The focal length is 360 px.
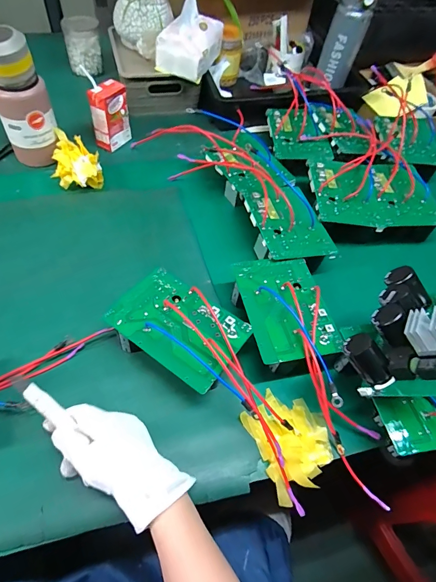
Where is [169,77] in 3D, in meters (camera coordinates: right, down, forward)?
(-0.101, -0.440, 0.748)

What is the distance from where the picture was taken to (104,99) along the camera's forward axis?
65.2 centimetres

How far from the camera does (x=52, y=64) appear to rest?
0.87 metres

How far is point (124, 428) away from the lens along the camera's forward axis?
1.185 ft

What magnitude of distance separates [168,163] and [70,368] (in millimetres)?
441

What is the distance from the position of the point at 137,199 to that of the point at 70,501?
476mm

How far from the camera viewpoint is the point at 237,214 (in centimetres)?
67.9

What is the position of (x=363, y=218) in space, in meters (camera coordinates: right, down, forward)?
(0.235, -0.117, 0.596)

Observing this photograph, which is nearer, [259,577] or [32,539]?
[32,539]

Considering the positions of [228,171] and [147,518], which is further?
[228,171]

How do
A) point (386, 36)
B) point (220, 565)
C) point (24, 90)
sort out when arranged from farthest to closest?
point (386, 36) > point (24, 90) > point (220, 565)

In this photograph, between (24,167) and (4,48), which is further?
(24,167)

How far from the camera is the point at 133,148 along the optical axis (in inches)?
28.67

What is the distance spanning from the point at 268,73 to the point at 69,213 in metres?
0.60

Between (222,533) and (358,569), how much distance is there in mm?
613

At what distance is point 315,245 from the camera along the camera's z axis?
1.799 ft

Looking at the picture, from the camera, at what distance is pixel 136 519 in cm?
32.2

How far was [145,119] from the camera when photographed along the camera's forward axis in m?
0.81

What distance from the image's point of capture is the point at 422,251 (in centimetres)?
87.3

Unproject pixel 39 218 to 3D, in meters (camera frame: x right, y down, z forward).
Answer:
(-0.307, -0.125, 0.603)

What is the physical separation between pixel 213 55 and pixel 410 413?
76.0cm

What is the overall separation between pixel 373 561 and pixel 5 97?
51.10 inches

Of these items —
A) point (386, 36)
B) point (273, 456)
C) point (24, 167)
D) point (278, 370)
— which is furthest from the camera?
point (386, 36)
